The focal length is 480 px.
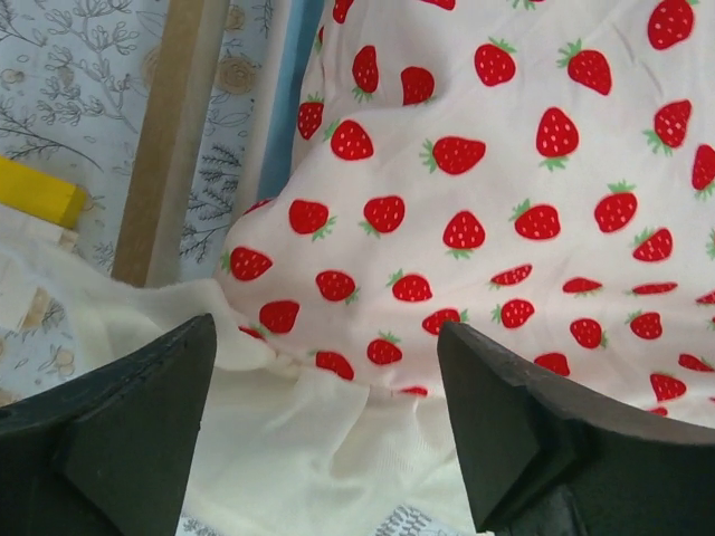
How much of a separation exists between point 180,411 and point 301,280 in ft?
0.252

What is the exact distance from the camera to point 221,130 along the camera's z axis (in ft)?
1.050

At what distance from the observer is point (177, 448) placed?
110 millimetres

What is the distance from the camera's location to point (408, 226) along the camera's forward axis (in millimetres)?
183

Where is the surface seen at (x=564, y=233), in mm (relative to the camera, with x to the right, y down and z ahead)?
(78, -13, 185)

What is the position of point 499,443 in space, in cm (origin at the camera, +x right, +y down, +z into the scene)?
(2.8, 3.5, 9.5)

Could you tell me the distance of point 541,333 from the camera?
0.755 ft

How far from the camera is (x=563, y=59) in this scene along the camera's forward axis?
166 millimetres

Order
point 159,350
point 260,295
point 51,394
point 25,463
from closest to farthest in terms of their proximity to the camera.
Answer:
point 25,463 → point 51,394 → point 159,350 → point 260,295

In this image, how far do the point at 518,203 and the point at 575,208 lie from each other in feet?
0.069

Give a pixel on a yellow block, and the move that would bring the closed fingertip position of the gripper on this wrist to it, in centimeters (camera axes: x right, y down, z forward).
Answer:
(28, 190), offset (-17.9, -6.5, 11.5)

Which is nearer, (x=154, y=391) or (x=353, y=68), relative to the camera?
(x=154, y=391)

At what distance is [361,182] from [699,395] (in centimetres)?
18.5

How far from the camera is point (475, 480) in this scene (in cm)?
11.2

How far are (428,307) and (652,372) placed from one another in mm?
117

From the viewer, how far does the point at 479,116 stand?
166 millimetres

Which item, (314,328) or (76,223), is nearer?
(314,328)

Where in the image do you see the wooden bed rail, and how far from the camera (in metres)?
(164, 146), 0.169 metres

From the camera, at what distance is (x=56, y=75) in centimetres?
29.3
